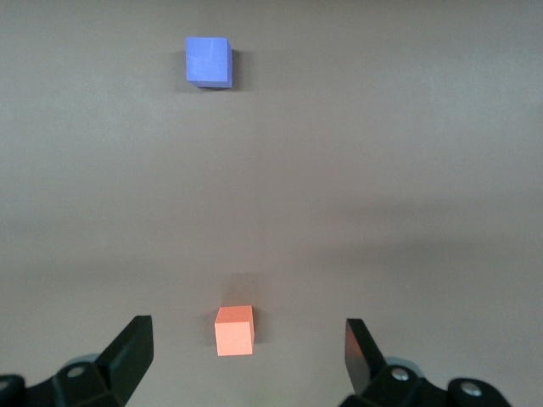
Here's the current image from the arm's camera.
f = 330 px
Taking depth into account, the spot at pixel x=355, y=75 and the spot at pixel x=59, y=276 are 24.9 inches apart.
Taking depth into account, the spot at pixel x=450, y=353 and the spot at pixel x=389, y=372 are 25.9 inches apart.
Taking depth into account, the spot at pixel x=189, y=101 and the spot at pixel x=371, y=283 are 17.9 inches apart.
